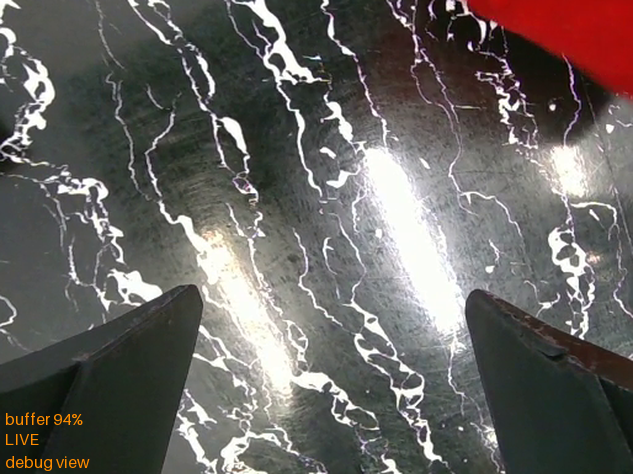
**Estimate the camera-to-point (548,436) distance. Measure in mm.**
about 92 millimeters

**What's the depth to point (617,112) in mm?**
about 342 millimeters

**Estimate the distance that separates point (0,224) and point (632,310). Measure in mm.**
about 472 millimeters

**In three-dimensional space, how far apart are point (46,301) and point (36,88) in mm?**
about 142 millimeters

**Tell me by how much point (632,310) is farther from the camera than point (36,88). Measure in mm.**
about 61 millimeters

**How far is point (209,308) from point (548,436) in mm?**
about 283 millimeters

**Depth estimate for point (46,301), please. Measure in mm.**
about 337 millimeters

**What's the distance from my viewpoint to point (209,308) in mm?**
about 347 millimeters

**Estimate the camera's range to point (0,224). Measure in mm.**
about 326 millimeters

